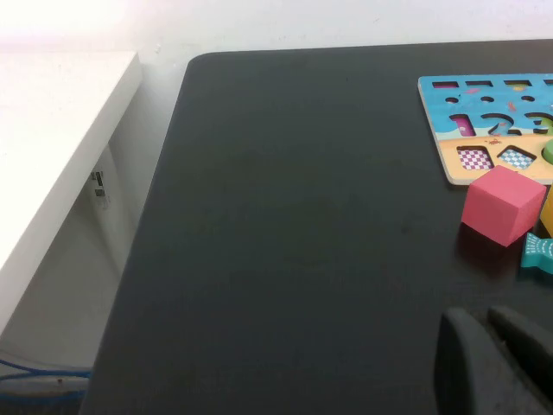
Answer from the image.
the pink-red cube physical width ... 0.053 meters
Euclidean distance the pink-red cube at (501,205) to the board at (484,129) ... 0.146 meters
the board range from camera ... 0.488 meters
closer: the white ledge or the pink-red cube ... the pink-red cube
